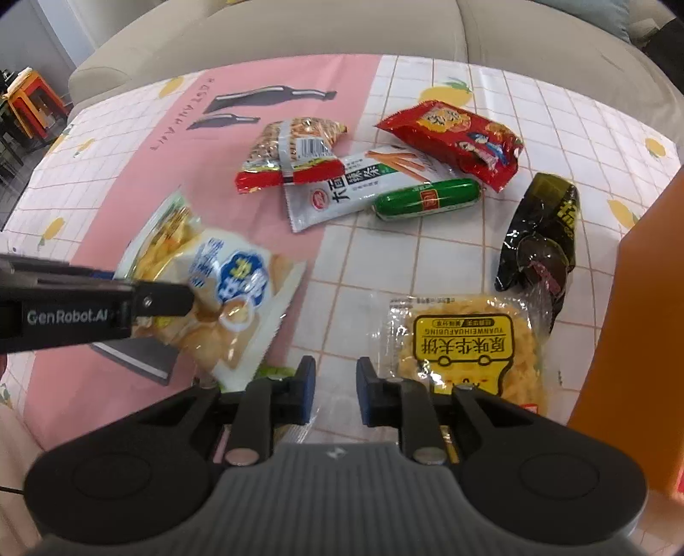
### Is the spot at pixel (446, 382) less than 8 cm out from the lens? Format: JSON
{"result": false}

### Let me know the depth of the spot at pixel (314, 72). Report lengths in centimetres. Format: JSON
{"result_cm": 35.8}

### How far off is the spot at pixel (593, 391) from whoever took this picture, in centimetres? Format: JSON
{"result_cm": 15.5}

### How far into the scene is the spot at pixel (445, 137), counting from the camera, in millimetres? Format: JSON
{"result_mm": 232}

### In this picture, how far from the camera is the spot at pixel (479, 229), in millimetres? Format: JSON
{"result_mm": 231}

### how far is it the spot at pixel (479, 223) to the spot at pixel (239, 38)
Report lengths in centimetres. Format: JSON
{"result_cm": 58.7}

